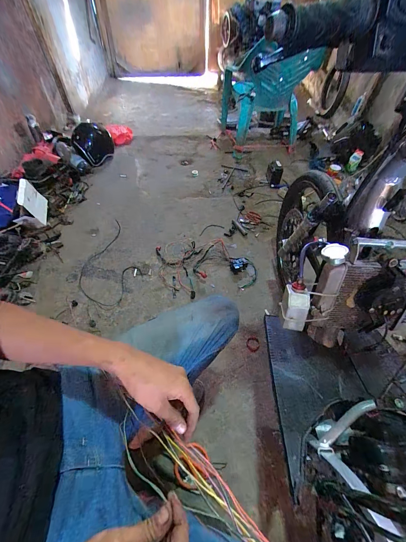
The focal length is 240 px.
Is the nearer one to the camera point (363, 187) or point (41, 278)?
point (363, 187)

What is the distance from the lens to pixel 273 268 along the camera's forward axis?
1178 millimetres

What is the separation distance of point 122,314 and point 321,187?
2.916ft

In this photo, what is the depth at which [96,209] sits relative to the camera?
4.612 ft

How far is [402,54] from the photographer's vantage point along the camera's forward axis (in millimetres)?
313

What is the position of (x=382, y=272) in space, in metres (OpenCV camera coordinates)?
(0.381, 0.004, 0.517)

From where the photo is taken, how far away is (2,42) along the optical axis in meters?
1.45

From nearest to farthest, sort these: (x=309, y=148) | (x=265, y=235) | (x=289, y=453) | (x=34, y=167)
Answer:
1. (x=289, y=453)
2. (x=265, y=235)
3. (x=34, y=167)
4. (x=309, y=148)

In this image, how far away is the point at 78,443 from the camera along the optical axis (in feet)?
1.23

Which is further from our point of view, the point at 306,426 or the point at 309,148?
the point at 309,148

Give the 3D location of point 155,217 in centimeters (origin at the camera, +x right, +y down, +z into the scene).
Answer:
(-27.8, -31.3, 142.9)

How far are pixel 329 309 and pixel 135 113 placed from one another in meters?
2.56

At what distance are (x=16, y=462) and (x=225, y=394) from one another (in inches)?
25.27

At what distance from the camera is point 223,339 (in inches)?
22.15

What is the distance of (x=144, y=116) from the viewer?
7.711 feet

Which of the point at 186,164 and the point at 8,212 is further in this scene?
the point at 186,164

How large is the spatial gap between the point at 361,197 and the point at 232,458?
820mm

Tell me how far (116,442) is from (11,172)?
1711mm

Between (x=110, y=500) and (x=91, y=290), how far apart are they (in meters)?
0.88

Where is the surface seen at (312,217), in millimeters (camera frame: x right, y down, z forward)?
(300, -147, 666)

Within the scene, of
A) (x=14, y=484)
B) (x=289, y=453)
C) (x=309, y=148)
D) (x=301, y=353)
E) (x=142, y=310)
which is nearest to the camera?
(x=14, y=484)

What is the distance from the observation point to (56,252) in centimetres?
118.6

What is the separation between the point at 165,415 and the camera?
36.1 centimetres
